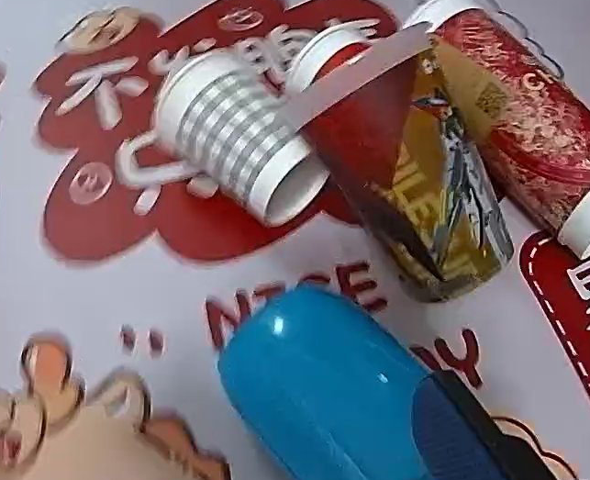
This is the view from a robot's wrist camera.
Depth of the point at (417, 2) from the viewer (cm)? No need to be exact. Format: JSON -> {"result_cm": 49}
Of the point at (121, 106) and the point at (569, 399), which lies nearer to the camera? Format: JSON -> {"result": "point at (569, 399)"}
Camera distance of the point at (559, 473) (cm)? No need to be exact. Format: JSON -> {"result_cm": 23}
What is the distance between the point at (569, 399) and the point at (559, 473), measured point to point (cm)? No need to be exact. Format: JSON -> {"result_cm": 4}
